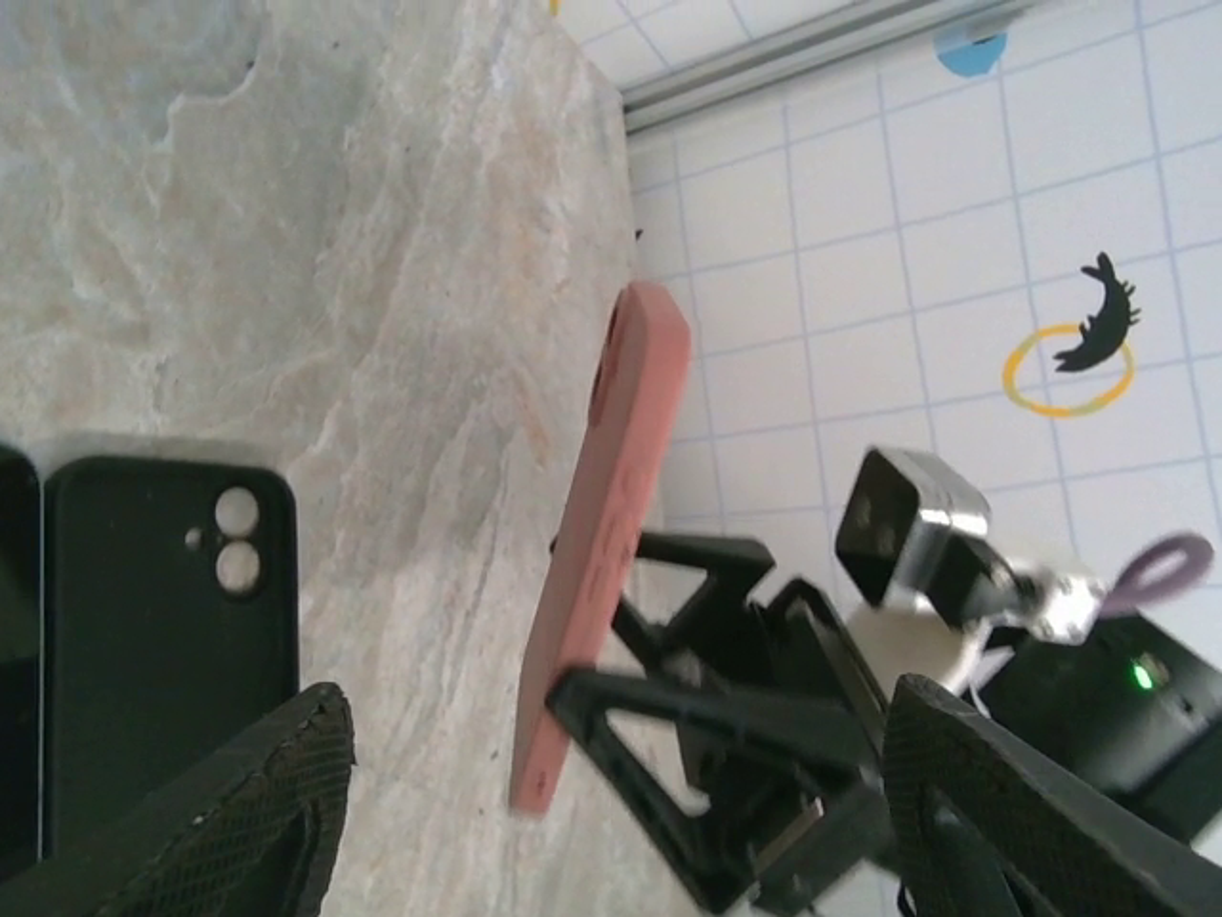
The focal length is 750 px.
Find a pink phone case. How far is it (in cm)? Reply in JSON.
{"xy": [610, 514], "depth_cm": 17.1}
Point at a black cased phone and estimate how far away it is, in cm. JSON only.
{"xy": [168, 650], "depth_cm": 21.8}
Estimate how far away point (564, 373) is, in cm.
46.5
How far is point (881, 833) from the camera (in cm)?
18.3
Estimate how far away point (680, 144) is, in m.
0.665
